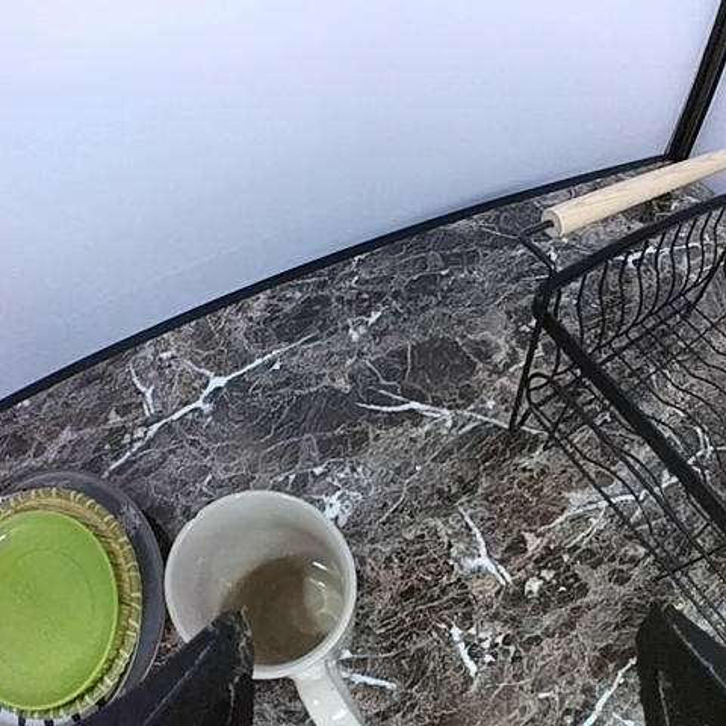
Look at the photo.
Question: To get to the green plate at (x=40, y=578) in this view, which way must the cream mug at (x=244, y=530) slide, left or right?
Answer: Left.

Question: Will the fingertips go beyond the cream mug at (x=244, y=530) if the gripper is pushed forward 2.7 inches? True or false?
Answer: False.

